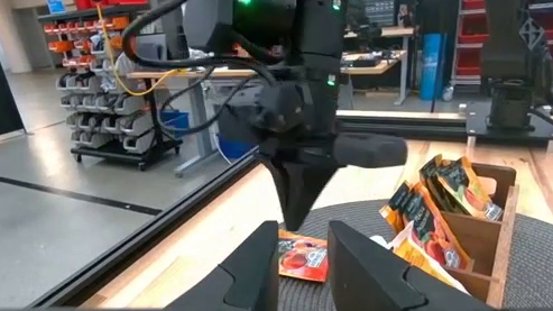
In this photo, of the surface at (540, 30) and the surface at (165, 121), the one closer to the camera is the surface at (540, 30).
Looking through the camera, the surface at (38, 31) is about 5.02 m away.
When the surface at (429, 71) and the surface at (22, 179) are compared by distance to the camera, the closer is the surface at (22, 179).
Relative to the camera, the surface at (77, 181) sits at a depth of 2.80 m.
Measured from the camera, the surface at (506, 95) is 0.57 m away.
